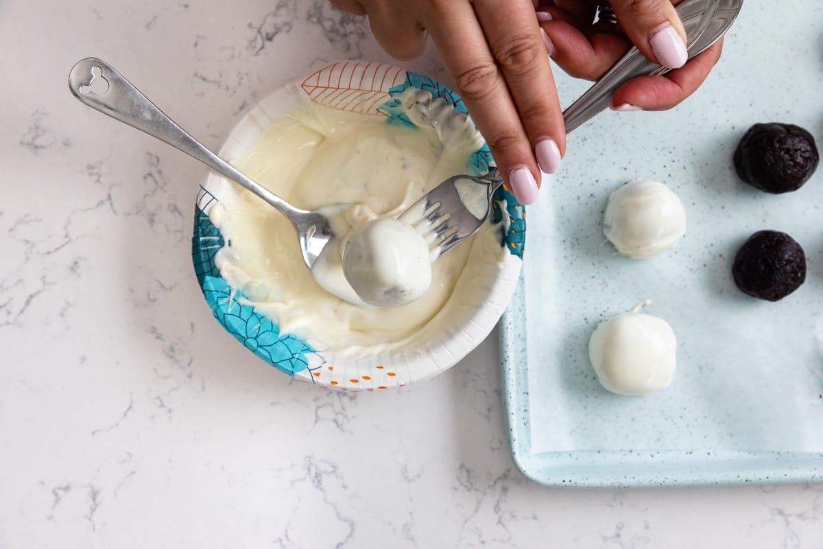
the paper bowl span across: 14.9 centimetres
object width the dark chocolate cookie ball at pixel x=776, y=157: 3.5 centimetres
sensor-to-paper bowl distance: 39.2 centimetres
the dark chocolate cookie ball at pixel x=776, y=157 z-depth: 41.4 centimetres
